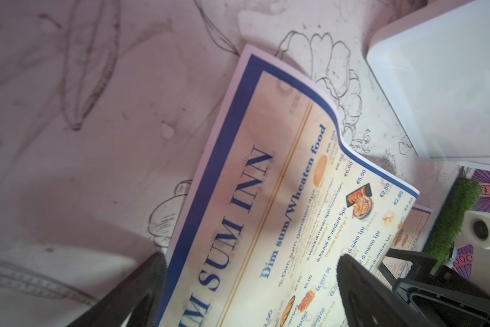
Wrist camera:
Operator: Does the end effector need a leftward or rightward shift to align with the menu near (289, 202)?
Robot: right
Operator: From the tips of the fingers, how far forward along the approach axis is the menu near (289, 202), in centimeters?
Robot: 2.6
